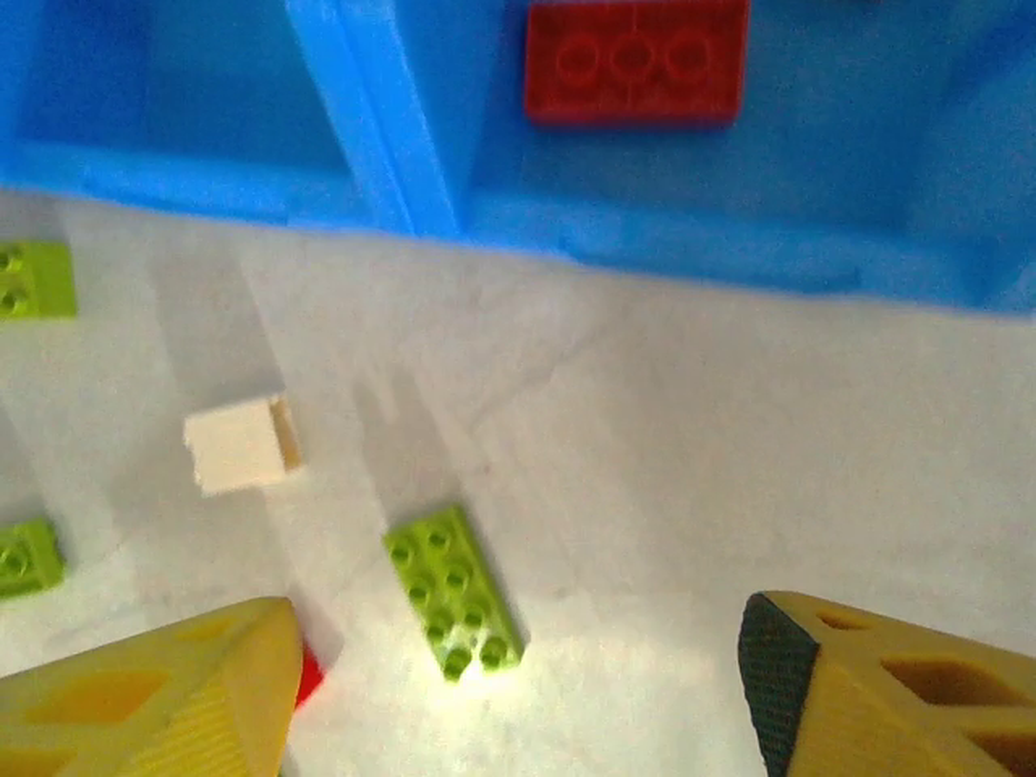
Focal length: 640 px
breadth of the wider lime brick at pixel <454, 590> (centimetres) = 3.3
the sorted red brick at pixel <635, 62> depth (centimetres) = 18.9
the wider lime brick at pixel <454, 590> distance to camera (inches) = 9.1
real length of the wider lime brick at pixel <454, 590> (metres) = 0.062
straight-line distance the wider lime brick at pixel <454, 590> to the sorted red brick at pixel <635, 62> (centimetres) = 18.5
